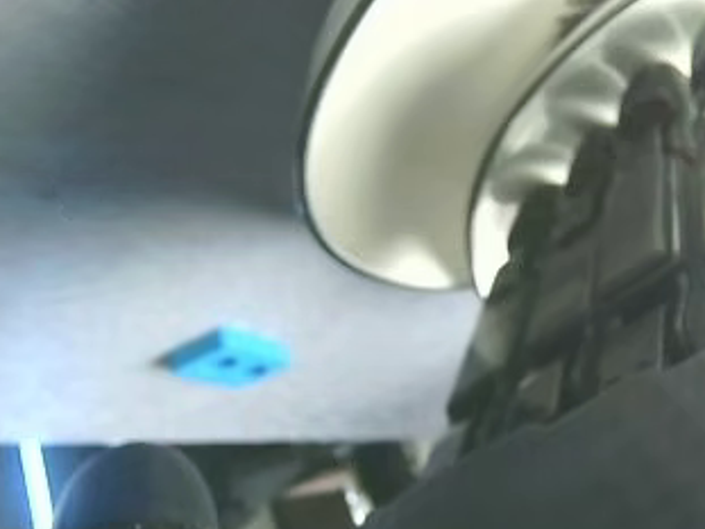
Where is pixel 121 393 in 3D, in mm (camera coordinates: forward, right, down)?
(298, -85, 49)

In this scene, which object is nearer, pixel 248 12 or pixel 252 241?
pixel 248 12

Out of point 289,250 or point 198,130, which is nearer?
point 198,130

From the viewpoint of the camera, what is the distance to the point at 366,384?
1.279 feet

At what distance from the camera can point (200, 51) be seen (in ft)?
0.490

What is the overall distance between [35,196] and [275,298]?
9.9 centimetres

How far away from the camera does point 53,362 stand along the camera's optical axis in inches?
9.99

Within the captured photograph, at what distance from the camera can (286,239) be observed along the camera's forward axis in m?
0.227

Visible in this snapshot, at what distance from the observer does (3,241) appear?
18.8 cm

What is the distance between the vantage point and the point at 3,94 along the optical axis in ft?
0.482

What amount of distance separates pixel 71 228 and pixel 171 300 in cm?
5.5

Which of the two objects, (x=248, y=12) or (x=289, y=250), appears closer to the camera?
(x=248, y=12)

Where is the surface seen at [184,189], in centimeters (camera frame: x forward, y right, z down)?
(19.0, -3.9, -1.8)

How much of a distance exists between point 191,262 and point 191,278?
11mm

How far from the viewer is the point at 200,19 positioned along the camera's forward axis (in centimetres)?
14.3

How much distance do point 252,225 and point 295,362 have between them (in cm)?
12.3

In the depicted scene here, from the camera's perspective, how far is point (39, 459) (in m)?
0.565

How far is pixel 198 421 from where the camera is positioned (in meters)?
0.354

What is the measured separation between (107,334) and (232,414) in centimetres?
12.5

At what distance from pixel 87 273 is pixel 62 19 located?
0.297ft

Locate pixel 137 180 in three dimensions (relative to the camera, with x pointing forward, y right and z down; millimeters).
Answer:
(181, -48, -19)
